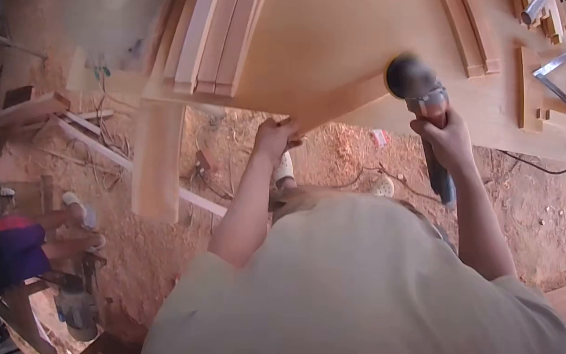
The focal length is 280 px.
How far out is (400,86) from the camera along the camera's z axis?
46.7cm

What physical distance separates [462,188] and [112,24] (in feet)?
2.767

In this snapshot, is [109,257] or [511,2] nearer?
[511,2]

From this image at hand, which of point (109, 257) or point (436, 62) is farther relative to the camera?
point (109, 257)

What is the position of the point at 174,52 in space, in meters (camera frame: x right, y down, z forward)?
(-0.266, -0.289, 0.599)

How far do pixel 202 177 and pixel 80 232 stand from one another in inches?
40.31

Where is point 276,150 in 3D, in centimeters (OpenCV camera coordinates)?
(-1.3, -5.2, 55.7)

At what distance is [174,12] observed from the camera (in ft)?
2.142

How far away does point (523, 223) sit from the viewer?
119.3cm

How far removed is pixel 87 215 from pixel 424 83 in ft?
6.400

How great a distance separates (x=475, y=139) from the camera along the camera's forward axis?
1.919 feet

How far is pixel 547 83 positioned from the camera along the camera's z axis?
47.5 cm

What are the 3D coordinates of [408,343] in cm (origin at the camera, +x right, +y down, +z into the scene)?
(9.9, 14.1, 18.7)

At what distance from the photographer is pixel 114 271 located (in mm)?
1515

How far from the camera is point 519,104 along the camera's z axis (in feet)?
1.666

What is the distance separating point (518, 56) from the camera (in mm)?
487

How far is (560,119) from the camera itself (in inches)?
18.31

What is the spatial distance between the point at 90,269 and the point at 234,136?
4.269ft

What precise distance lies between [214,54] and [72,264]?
1736 millimetres

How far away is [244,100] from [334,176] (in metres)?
0.844
